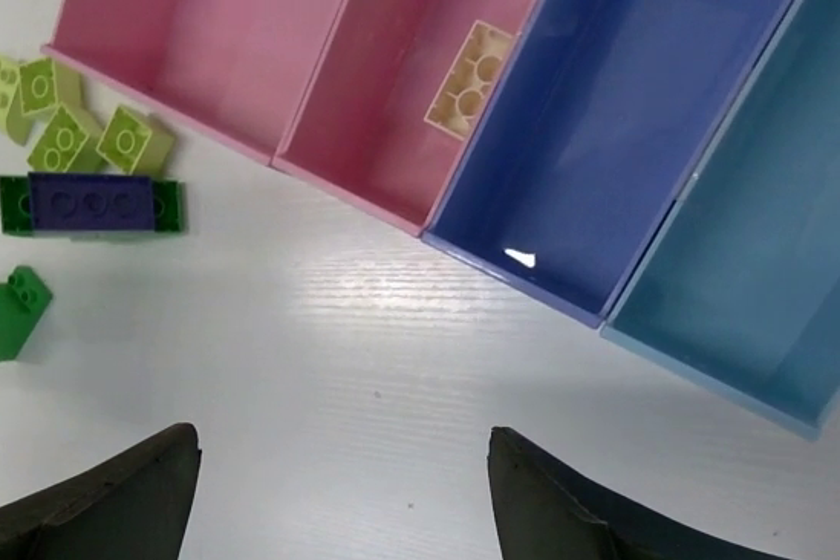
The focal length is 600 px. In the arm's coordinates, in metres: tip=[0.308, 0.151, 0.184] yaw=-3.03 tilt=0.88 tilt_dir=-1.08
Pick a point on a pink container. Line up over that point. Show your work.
Pink container: at (219, 65)
Where the gripper would land: (490, 380)
Gap right in the picture ≈ -0.155 m
Gap up in the picture ≈ 0.175 m
Picture right, in the arm's axes = (cos(yaw), sin(yaw)) = (cos(-3.03), sin(-3.03)) = (-0.994, -0.111)
Picture up, in the arm's axes = (-sin(yaw), cos(yaw)) = (0.111, -0.994)
Move = gap right × picture right + gap up × picture up = -0.155 × (-0.994, -0.111) + 0.175 × (0.111, -0.994) = (0.173, -0.157) m
Goal = tip + move = (0.308, 0.151) + (0.173, -0.157) = (0.481, -0.006) m
Length of the move = √(0.173² + (-0.157)²) = 0.234 m
Lined up to begin with (within 0.02 m)? 0.234 ≥ 0.02, so no
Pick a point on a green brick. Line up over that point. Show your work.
Green brick: at (133, 144)
Where the gripper would land: (490, 380)
Gap right in the picture ≈ -0.203 m
Gap up in the picture ≈ 0.131 m
Picture right, in the arm's axes = (cos(yaw), sin(yaw)) = (cos(-3.03), sin(-3.03)) = (-0.994, -0.111)
Picture up, in the arm's axes = (-sin(yaw), cos(yaw)) = (0.111, -0.994)
Move = gap right × picture right + gap up × picture up = -0.203 × (-0.994, -0.111) + 0.131 × (0.111, -0.994) = (0.216, -0.108) m
Goal = tip + move = (0.308, 0.151) + (0.216, -0.108) = (0.524, 0.043) m
Length of the move = √(0.216² + (-0.108)²) = 0.241 m
Lined up to begin with (within 0.02 m)? 0.241 ≥ 0.02, so no
